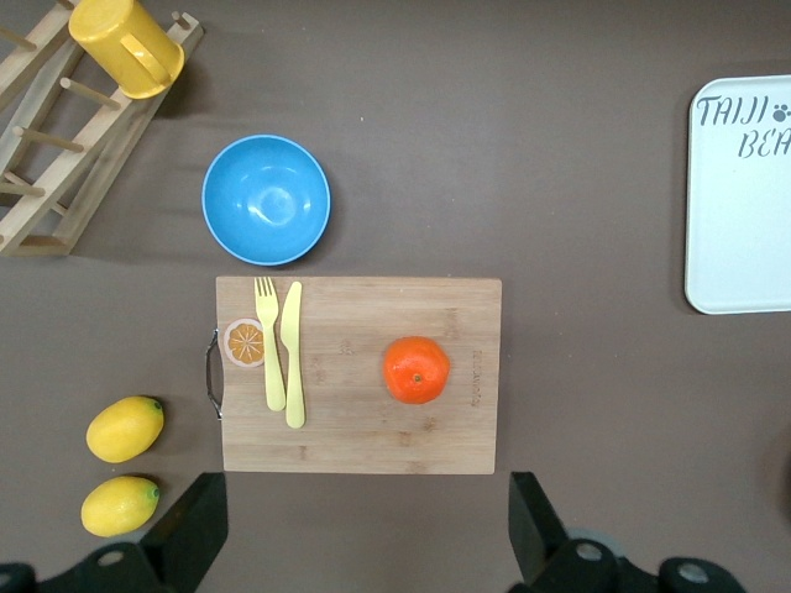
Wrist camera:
Hit the blue bowl near [265, 185] sideways toward the farthest side edge of the frame. Which way is that, right or left?
right
Would someone be mistaken to describe the orange near [415, 370] as smaller than the blue bowl near [265, 185]?
no
Held at the same distance in front of a wrist camera, which would block less of the view, the blue bowl near [265, 185] or the orange near [415, 370]?
the orange
